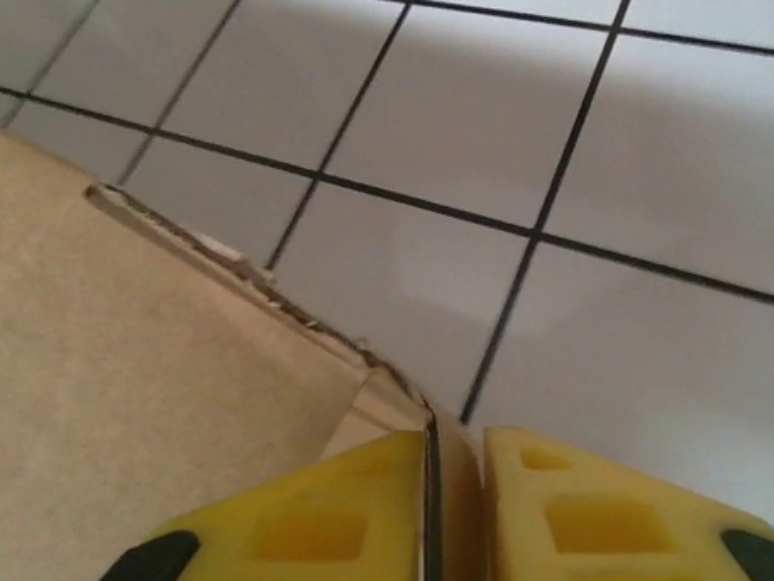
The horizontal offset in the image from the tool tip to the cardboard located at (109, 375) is 44 millimetres left.
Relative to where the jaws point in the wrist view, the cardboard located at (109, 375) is 18 millimetres up.
